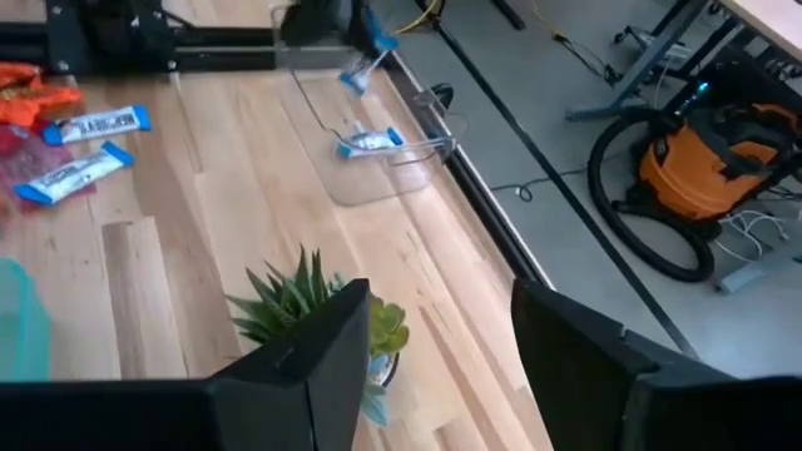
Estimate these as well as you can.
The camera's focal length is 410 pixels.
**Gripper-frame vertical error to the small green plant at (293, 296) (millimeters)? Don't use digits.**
ninety-five millimetres down

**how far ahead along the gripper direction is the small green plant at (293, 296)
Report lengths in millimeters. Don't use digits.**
one hundred sixty millimetres

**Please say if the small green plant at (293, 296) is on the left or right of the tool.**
left

